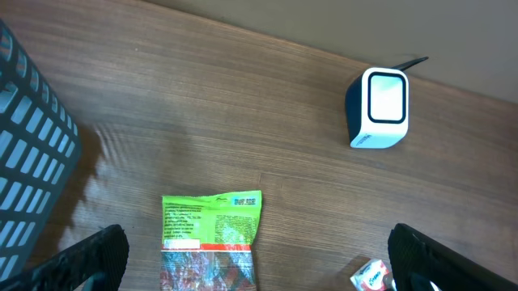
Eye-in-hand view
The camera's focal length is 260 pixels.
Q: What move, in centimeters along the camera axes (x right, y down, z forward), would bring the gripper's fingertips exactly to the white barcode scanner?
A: (19.5, -11.7, 33.3)
